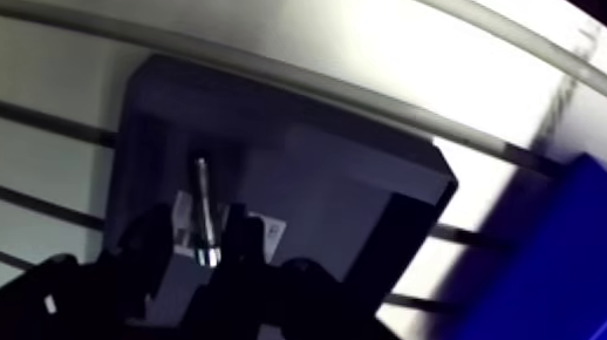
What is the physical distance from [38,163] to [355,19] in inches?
6.26

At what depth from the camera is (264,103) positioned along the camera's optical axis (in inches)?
6.10

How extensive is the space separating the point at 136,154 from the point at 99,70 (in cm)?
3.9

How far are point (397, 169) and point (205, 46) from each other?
0.087 meters

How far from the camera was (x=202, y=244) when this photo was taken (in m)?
0.192

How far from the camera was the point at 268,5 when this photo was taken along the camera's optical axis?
0.521 feet

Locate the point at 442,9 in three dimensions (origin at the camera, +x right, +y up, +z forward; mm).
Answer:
(55, 62, 162)

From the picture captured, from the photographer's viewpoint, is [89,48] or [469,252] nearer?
[89,48]

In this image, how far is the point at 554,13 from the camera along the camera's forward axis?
0.159 meters

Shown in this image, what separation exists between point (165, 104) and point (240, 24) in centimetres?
4.3

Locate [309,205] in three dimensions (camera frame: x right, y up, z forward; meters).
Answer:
(0.003, -0.016, 0.196)

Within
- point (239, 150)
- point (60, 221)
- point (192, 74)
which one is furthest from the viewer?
point (60, 221)

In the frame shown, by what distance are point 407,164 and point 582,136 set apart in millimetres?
104

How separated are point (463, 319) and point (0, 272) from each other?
28.3cm

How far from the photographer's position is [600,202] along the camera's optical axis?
170 mm

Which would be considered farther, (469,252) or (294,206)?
(469,252)

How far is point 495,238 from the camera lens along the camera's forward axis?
0.217 metres

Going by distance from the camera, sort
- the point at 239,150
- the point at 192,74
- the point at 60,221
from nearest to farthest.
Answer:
1. the point at 192,74
2. the point at 239,150
3. the point at 60,221

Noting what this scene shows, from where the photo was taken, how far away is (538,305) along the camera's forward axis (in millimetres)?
188

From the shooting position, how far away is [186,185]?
0.188 m

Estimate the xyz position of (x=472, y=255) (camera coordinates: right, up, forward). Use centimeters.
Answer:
(8.9, -4.4, 22.2)

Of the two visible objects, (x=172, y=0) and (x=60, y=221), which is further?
(x=60, y=221)

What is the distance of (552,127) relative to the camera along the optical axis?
7.29 inches
